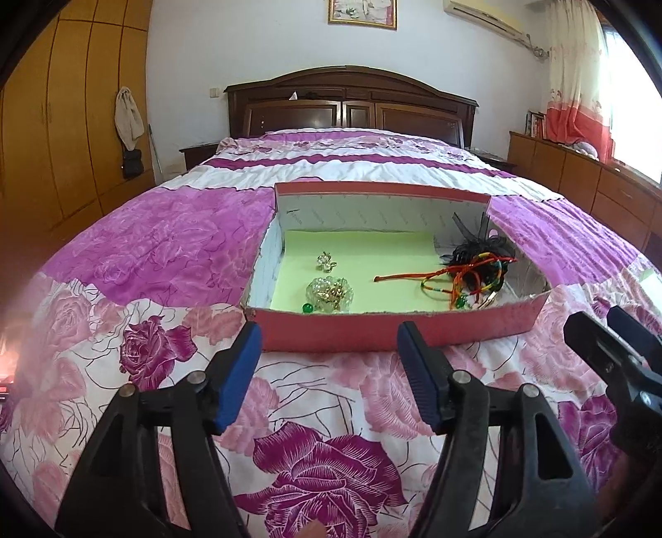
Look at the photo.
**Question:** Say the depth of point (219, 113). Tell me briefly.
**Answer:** From the lens, point (219, 113) is about 1.70 m away.

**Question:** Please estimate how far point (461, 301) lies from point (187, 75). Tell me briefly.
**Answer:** The 3D distance between point (461, 301) and point (187, 75) comes to 2.44 m.

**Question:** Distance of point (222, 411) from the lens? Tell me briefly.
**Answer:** The camera sees point (222, 411) at a depth of 0.06 m.

